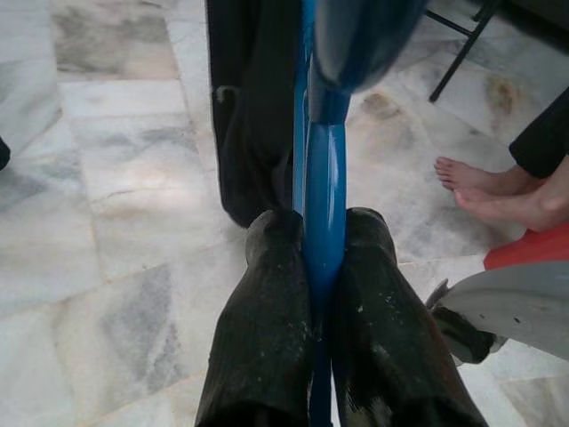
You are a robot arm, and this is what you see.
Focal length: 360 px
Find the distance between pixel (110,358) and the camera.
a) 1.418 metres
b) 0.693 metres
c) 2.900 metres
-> b
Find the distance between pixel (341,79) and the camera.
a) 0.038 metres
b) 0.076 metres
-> b
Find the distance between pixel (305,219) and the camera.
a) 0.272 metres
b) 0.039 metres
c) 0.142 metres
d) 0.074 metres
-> d
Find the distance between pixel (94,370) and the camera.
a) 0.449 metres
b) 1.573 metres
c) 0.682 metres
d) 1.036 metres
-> c
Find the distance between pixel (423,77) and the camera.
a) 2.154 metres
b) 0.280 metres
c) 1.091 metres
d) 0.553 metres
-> c
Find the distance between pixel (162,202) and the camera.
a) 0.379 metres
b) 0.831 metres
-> b
